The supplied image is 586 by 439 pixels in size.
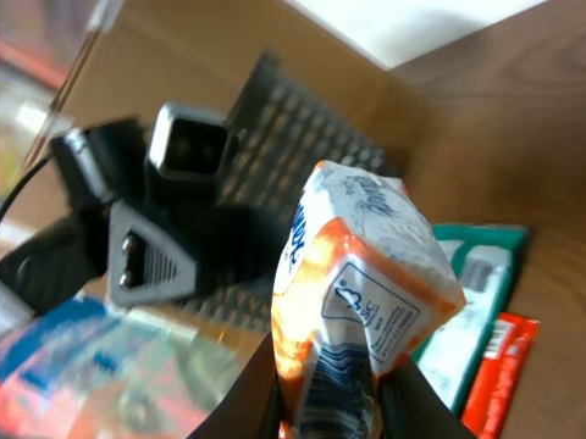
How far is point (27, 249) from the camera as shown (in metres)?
0.319

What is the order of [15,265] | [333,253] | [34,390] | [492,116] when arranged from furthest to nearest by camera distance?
1. [34,390]
2. [492,116]
3. [15,265]
4. [333,253]

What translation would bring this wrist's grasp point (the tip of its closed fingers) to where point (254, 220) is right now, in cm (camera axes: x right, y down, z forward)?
(-3.4, -3.4, 19.7)

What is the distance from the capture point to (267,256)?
0.929ft

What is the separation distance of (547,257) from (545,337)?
6.8cm

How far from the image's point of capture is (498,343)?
30.6 centimetres

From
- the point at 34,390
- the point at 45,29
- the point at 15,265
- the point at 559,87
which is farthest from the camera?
the point at 34,390

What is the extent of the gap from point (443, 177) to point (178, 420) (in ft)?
3.109

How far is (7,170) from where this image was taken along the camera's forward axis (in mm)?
894

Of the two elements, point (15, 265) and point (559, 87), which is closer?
point (15, 265)

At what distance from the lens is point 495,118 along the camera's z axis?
467 millimetres

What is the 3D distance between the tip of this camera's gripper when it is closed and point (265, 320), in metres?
0.538

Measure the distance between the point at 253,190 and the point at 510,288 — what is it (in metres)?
0.348

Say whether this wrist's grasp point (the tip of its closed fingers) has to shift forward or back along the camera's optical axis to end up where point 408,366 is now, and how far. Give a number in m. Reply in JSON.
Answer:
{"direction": "back", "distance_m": 0.023}

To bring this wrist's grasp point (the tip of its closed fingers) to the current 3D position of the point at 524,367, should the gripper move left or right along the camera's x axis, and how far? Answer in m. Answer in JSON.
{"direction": "right", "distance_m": 0.169}

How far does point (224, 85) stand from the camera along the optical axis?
91.7 cm

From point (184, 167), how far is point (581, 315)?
29.5cm

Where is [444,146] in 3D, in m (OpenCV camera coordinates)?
(0.216, -0.103, 0.546)

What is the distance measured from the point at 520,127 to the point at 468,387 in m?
0.282

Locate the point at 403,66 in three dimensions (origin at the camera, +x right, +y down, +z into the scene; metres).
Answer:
(0.250, -0.346, 0.873)

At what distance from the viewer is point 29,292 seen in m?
0.327

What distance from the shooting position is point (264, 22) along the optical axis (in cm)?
91.3

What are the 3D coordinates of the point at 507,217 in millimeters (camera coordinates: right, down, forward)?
(211, -2, 373)

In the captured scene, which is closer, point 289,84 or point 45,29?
point 289,84

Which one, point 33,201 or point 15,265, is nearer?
point 15,265

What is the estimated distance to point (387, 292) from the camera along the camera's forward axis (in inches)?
2.45

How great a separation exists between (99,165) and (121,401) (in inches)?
36.03
